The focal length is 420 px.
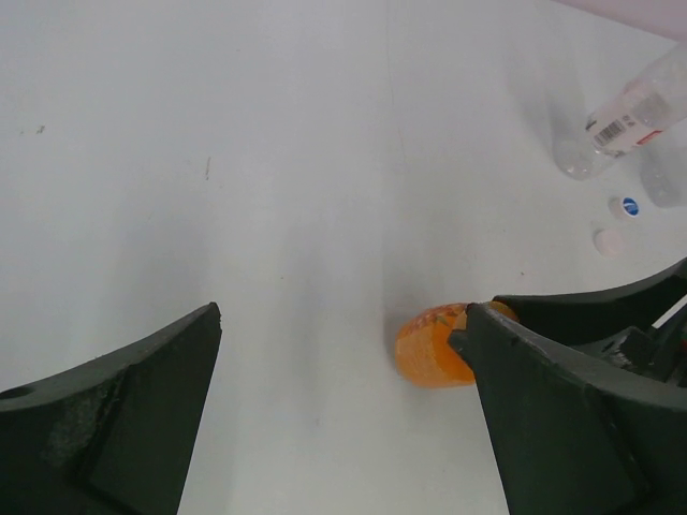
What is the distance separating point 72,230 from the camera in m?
0.343

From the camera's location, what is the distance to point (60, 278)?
32.9 cm

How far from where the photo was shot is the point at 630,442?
0.064 meters

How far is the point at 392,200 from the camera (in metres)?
0.439

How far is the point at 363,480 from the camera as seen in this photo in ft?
1.127

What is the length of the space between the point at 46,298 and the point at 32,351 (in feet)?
0.132

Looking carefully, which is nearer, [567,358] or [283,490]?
[567,358]

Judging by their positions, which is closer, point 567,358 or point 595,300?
point 567,358

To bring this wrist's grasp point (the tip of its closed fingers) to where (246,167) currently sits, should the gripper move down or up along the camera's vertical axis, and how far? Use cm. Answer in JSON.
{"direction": "up", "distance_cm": 10.7}

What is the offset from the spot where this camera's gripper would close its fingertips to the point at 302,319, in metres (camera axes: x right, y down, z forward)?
(-0.038, 0.034, 0.223)

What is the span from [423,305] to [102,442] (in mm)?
353

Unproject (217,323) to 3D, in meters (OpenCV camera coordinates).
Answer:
(-0.045, 0.022, 0.146)

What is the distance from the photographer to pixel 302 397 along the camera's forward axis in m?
0.351

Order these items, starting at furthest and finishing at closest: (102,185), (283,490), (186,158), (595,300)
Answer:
1. (186,158)
2. (102,185)
3. (283,490)
4. (595,300)

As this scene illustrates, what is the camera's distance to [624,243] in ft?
1.672

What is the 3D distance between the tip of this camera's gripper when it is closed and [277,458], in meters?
0.235

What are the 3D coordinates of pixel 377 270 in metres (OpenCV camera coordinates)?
(0.029, 0.010, 0.407)

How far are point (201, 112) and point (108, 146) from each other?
91 millimetres

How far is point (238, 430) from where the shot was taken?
0.330 meters

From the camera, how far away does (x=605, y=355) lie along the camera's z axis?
0.596 feet

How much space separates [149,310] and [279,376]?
0.390 ft

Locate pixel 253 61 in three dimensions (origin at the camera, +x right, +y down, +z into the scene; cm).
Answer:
(-10.0, -21.4, 44.8)

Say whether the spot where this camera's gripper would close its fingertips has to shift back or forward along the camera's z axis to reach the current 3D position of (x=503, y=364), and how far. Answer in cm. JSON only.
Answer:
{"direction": "back", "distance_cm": 3.5}

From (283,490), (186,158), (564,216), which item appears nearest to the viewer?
(283,490)

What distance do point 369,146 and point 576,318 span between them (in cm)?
28.1

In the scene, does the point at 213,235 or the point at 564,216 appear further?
the point at 564,216

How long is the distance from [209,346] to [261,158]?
30.7 centimetres
